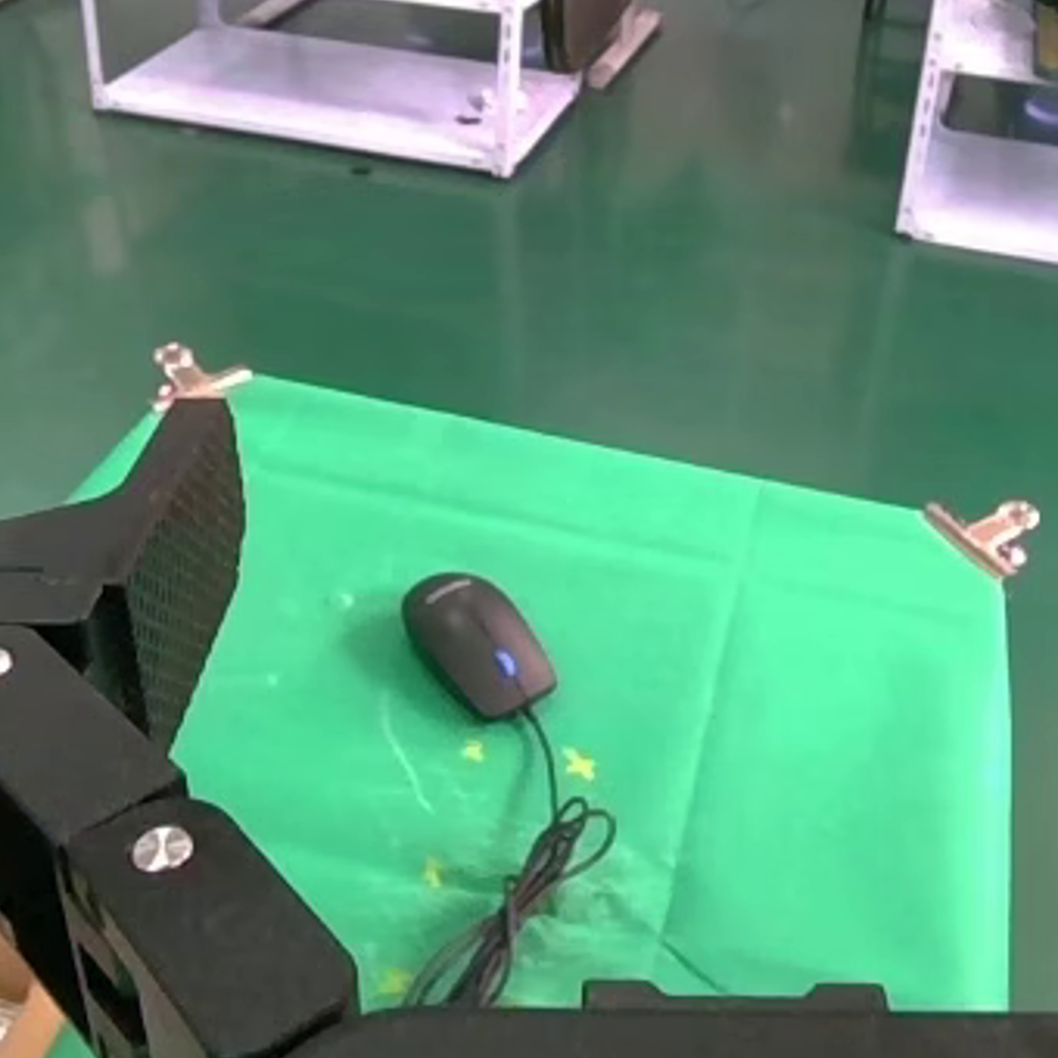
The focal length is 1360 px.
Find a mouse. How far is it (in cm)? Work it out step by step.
Location: (477, 642)
Opposite edges: (430, 577), (524, 709)
Size in the image = √((524 − 430)² + (709 − 577)²) = 162 px
True size ≈ 9.3 cm
Depth = focal length × true size / size in the image = 1360 × 9.3 / 162 = 78.1 cm
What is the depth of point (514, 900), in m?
0.636
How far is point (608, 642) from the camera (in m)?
0.794
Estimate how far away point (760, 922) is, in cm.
64.4
